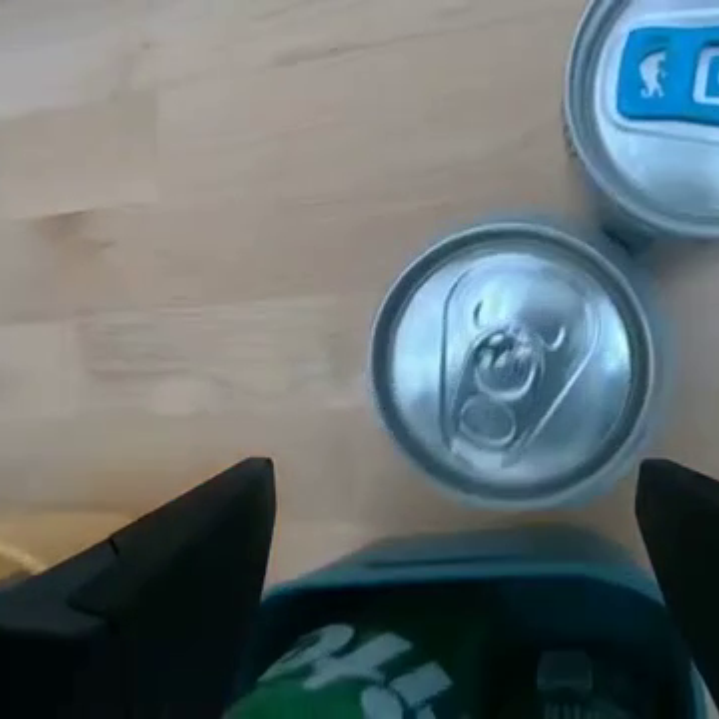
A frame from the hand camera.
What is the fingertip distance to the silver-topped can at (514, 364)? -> 24 millimetres
